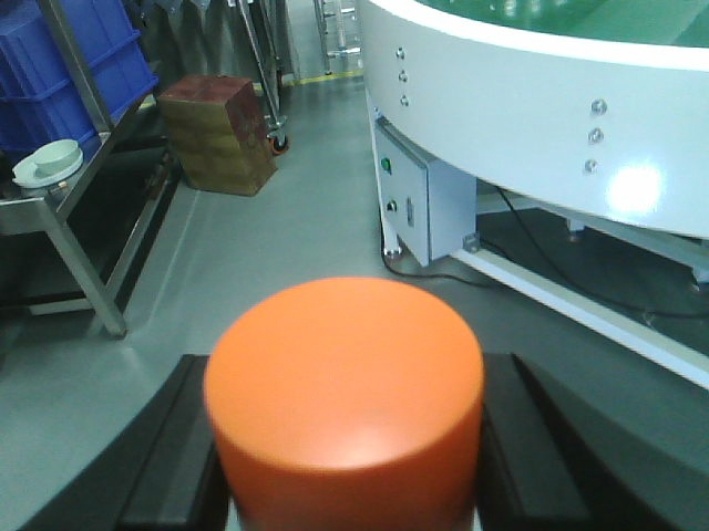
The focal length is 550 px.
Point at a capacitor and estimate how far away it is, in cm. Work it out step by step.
Location: (345, 386)
Edge pixels: (206, 404), (482, 404)
Size in the image = 482 − 206 = 276 px
Real size ≈ 4.2 cm
Depth = focal length × real size ÷ size in the image = 550 × 4.2 ÷ 276 = 8.4 cm
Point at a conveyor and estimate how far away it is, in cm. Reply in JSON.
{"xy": [532, 99], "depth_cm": 74.5}
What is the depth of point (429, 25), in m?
0.84
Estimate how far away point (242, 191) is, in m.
2.04
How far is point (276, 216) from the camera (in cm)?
192.3
